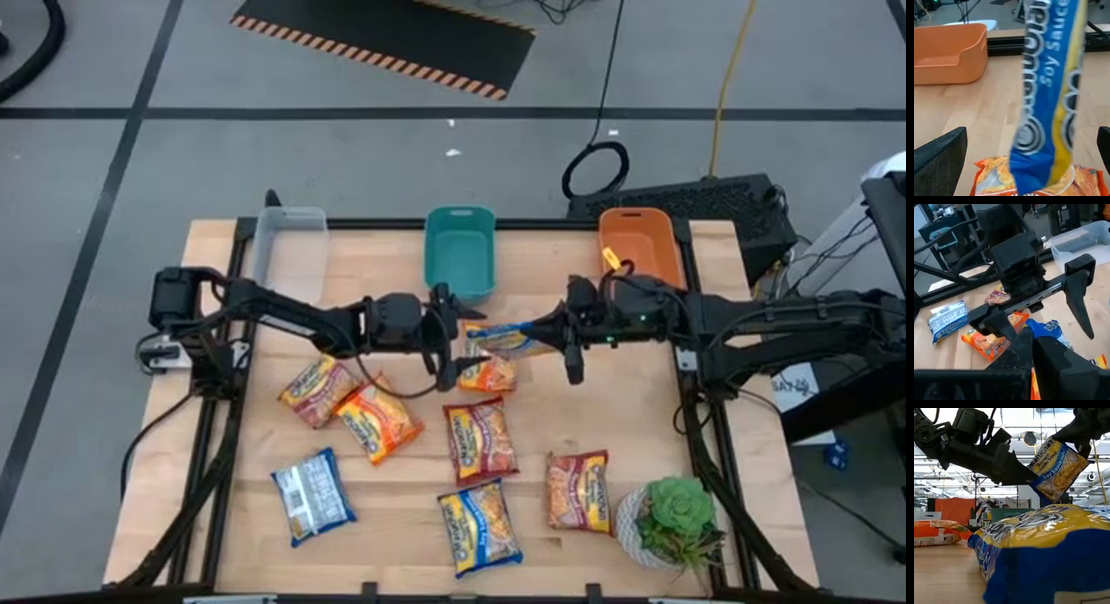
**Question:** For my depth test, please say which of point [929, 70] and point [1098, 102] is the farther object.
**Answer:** It's point [929, 70].

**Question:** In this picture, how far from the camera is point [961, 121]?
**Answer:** Approximately 323mm.

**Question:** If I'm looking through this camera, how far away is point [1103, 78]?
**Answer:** 377mm, roughly.

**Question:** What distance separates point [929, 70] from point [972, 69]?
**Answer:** It's about 80mm.

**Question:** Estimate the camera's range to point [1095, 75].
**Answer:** 386mm.

